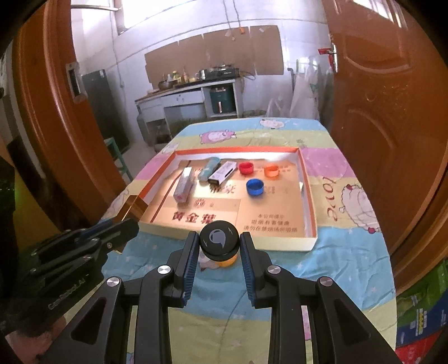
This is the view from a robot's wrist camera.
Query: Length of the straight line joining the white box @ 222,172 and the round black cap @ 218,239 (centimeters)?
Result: 22.6cm
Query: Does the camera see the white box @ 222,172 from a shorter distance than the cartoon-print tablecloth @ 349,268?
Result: no
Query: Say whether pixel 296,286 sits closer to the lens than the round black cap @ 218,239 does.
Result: yes
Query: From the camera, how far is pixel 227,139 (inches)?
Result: 19.9in
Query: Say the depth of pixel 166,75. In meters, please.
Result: 1.866m
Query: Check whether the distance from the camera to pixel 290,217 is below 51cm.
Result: yes
